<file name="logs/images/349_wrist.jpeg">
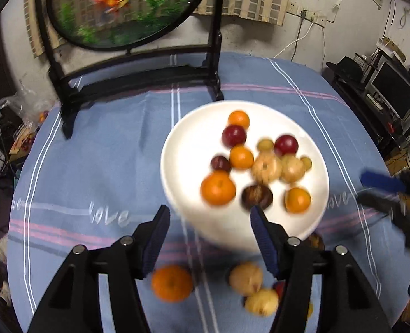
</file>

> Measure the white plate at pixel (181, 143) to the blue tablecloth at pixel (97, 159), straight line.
148 mm.
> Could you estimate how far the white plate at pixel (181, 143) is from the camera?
256 mm.
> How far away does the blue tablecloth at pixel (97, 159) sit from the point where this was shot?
250 mm.
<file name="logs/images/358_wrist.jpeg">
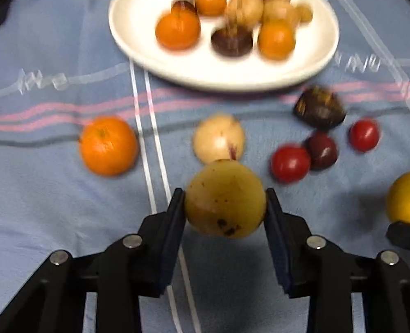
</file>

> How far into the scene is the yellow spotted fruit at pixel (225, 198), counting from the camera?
102 mm.
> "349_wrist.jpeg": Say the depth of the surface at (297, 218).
207 mm.
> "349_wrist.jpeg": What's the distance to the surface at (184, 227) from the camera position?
206 mm.
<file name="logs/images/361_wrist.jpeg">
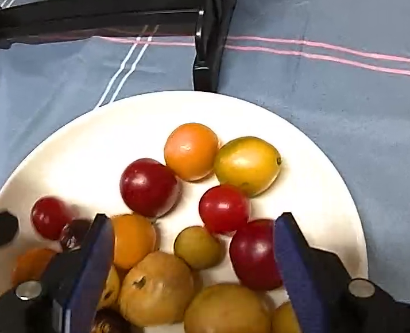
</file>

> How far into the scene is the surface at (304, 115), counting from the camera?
256 mm.
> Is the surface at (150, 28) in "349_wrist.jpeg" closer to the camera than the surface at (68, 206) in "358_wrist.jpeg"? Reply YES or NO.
NO.
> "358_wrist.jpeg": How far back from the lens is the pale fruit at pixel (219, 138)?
179 mm.
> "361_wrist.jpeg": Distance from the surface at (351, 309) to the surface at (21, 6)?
431 mm.
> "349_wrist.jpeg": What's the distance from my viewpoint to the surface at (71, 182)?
224 mm.
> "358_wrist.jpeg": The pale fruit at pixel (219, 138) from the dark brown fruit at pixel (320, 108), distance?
95 mm.
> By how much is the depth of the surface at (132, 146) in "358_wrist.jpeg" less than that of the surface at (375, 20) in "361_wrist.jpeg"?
106 mm.
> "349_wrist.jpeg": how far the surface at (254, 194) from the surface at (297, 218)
76 mm.
